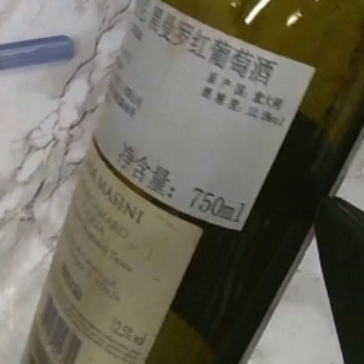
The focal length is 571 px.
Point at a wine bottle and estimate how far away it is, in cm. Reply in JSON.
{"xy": [205, 203], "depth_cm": 14.3}
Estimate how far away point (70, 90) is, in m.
0.368
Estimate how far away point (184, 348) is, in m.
0.158
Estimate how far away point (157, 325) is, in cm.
15.5
